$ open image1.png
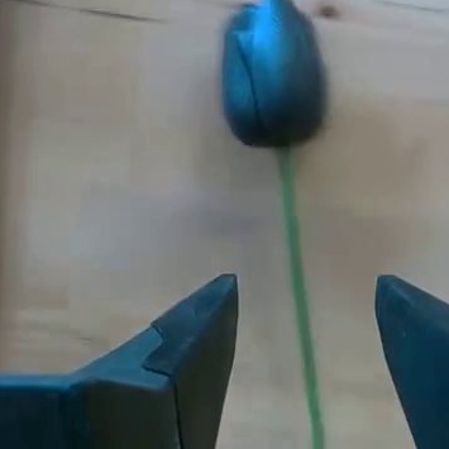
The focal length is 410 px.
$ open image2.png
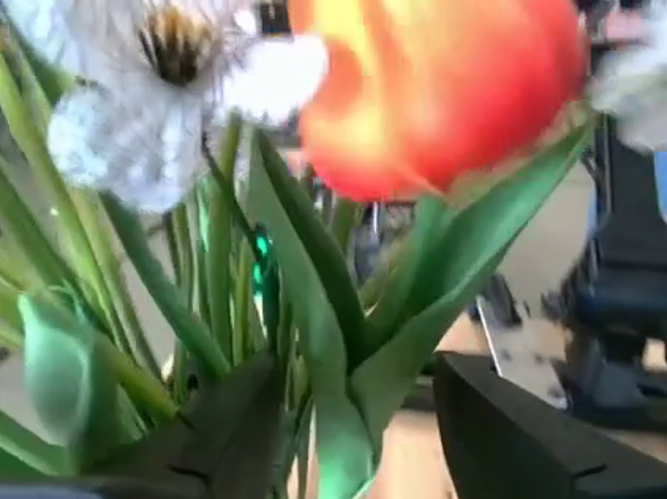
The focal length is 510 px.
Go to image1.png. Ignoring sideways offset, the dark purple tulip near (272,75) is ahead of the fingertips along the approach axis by 54 mm.
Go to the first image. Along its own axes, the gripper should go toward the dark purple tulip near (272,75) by 11 mm to the left and 56 mm up.
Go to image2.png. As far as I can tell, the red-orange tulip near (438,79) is 71 mm from the camera.
